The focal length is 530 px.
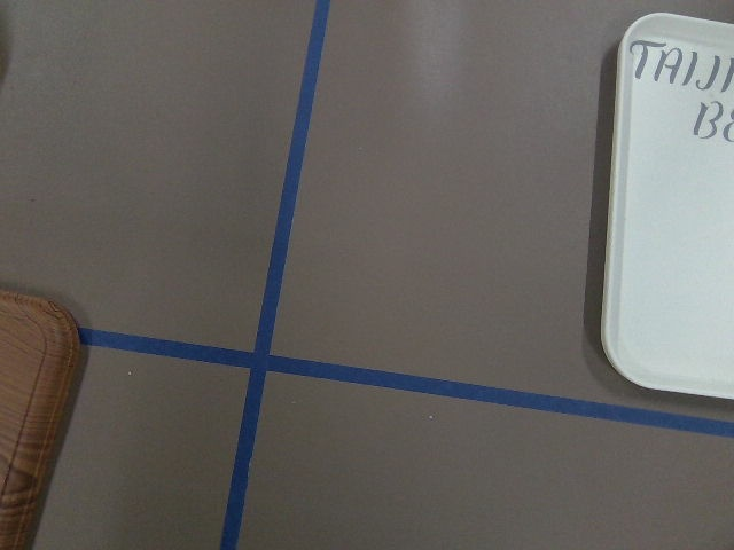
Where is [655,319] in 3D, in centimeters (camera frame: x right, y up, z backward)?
(19.0, -2.7, -35.3)

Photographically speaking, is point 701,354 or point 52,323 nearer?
point 52,323

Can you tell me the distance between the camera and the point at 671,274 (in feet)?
1.176

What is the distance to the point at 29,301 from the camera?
32.9cm

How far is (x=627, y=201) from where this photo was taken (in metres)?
0.365

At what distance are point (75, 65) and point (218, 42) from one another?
9.8cm

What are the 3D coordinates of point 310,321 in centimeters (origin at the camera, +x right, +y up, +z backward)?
(-3.7, -2.8, -34.4)

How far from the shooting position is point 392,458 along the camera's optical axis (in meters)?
0.333

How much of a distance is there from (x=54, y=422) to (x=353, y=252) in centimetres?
21.0

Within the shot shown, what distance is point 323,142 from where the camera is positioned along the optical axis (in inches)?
14.33

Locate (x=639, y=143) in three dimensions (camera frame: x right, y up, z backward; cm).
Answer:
(19.0, 9.4, -37.3)

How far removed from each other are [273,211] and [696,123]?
30.5 cm

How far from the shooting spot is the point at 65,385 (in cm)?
32.6

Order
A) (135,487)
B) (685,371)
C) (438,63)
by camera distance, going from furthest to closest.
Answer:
(438,63) > (685,371) > (135,487)

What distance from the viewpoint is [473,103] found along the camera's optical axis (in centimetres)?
37.4

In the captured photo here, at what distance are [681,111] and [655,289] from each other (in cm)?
13.3

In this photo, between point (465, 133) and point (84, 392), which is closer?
point (84, 392)

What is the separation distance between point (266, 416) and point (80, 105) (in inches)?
9.55

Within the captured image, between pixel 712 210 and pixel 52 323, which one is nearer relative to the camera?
pixel 52 323

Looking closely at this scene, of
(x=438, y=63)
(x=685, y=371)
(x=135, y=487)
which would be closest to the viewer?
(x=135, y=487)

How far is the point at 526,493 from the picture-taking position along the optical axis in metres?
0.334

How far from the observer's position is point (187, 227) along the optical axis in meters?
0.349

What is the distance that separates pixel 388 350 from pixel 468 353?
0.171ft
